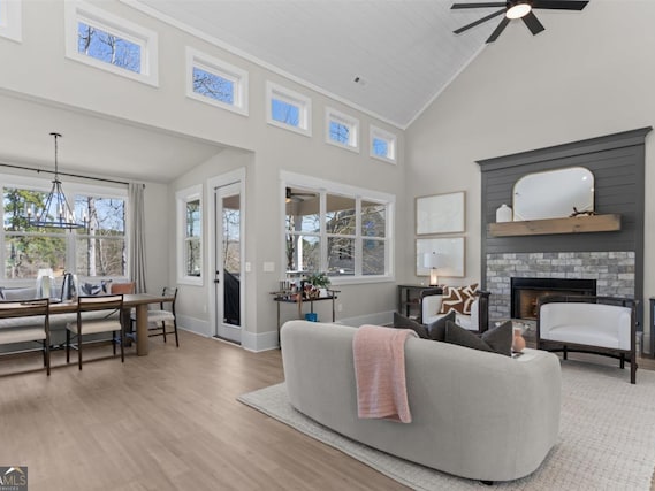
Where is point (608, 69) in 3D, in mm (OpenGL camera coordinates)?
(3854, 2419, -5083)

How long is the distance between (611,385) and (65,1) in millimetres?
6205

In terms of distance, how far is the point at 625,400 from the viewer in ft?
10.4

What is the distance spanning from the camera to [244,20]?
433 centimetres

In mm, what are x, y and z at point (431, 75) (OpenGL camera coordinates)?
(1776, 2925, -6311)

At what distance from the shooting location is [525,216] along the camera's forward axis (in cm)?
572

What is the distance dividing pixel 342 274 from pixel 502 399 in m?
4.36

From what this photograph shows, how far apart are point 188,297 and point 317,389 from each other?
4.37m

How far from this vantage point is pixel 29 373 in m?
3.87

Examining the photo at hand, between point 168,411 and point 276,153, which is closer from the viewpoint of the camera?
point 168,411

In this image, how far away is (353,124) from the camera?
6.34 m

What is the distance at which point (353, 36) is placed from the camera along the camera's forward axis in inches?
199

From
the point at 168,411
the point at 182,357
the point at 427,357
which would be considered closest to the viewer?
the point at 427,357

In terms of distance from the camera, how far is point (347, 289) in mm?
6130

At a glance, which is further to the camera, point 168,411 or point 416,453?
point 168,411

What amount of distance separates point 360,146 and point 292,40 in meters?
2.15

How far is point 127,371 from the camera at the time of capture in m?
3.98

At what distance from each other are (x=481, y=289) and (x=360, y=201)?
8.24 ft

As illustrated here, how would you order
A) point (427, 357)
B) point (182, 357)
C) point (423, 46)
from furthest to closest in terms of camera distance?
1. point (423, 46)
2. point (182, 357)
3. point (427, 357)

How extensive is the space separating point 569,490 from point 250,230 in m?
4.05

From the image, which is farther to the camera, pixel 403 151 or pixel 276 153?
pixel 403 151

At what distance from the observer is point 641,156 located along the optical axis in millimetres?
4805

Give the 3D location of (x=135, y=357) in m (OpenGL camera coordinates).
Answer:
(-2.44, -1.42, -4.62)
